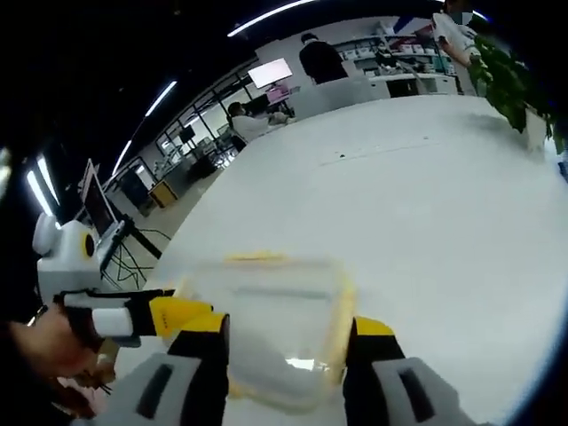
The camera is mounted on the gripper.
Of the container near (266,311) and pixel (187,120), is the latter farther from the camera?
yes
Estimate how far from the lens pixel (329,243) is.
~0.23 meters
If you measured from the camera, would pixel (200,119) or pixel (167,98) be closer?
pixel (167,98)
Between pixel (307,382) and the container near (266,311), what's the distance?
~0.09 meters
What distance is there between pixel (200,119) and pixel (193,161)?
~1.46 meters
How far back from the lens is pixel (193,161)?
~4.54 meters
